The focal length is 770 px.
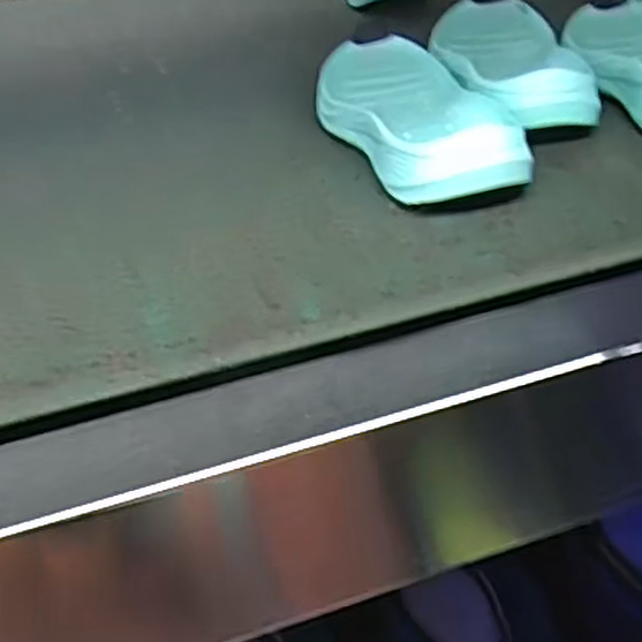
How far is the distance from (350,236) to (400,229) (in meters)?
0.025

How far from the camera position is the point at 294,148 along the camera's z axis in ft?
1.516

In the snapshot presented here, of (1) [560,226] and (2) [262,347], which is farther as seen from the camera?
(1) [560,226]

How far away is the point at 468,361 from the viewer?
0.289m

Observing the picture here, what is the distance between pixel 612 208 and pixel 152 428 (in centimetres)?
25.1

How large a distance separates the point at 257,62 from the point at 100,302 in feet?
1.053

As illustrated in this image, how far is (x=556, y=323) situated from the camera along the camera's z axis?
1.008 ft

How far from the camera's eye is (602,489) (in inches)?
29.31

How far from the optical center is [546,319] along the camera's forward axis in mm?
309

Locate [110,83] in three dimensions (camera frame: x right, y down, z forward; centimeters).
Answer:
(-16.0, -18.0, 58.3)

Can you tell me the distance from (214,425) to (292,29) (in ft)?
1.584

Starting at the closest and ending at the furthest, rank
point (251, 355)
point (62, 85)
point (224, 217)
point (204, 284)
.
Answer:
1. point (251, 355)
2. point (204, 284)
3. point (224, 217)
4. point (62, 85)

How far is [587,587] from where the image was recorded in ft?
2.373

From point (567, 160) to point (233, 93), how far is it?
24.1 centimetres

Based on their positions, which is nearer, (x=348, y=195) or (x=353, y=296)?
(x=353, y=296)

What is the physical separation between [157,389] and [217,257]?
89 mm

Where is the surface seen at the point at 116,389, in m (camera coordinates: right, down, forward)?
(-0.078, 0.026, 0.297)

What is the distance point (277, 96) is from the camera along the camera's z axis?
532 millimetres

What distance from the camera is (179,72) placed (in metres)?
0.592

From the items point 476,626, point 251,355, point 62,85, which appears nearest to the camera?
point 251,355

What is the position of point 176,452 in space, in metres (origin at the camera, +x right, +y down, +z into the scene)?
(-0.048, 0.044, 0.260)

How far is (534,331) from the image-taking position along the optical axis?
0.303 meters

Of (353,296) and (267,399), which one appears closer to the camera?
(267,399)
